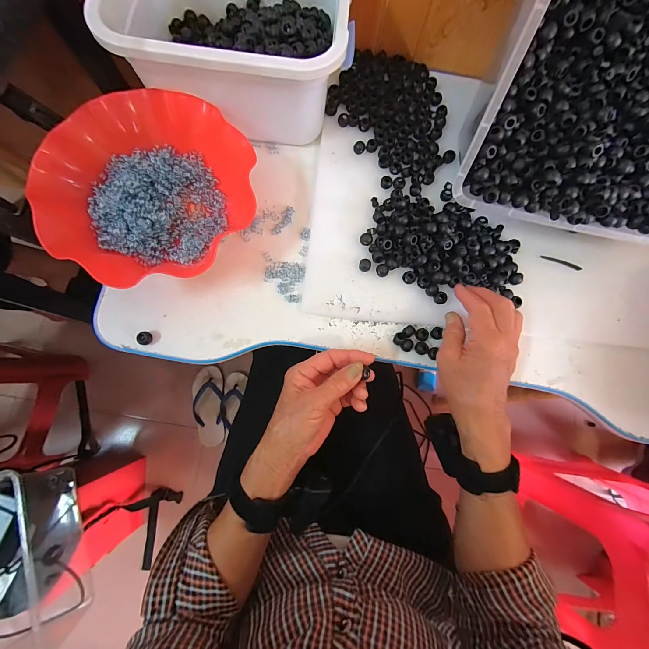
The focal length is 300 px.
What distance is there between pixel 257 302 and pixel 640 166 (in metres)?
0.445

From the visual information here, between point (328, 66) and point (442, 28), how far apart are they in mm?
217

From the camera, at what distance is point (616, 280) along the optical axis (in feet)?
1.247

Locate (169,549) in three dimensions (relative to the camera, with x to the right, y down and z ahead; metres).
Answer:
(-0.163, 0.237, 0.311)

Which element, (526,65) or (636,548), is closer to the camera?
(526,65)

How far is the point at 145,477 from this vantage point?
2.966 feet

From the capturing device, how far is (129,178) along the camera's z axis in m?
0.347

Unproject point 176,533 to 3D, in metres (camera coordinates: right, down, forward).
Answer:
(-0.163, 0.230, 0.326)

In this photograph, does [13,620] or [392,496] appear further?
[13,620]

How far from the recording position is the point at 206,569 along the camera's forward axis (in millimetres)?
286

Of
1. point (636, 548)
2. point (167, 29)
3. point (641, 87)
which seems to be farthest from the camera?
point (636, 548)

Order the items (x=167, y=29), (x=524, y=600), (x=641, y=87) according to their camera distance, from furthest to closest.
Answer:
(x=167, y=29), (x=641, y=87), (x=524, y=600)

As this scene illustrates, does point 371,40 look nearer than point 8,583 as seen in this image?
Yes

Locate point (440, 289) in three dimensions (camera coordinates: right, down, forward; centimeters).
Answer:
(14.1, -4.3, 36.0)

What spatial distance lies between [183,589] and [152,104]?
0.510m

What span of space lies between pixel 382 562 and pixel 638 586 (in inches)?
21.35

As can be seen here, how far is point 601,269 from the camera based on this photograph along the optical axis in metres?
0.379

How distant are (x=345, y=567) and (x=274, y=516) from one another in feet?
0.346

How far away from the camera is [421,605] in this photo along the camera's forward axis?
334 mm

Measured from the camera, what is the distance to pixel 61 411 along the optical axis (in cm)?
88.8

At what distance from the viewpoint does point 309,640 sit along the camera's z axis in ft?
0.814

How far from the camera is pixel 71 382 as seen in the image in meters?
0.919

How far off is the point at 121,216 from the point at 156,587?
0.386 m
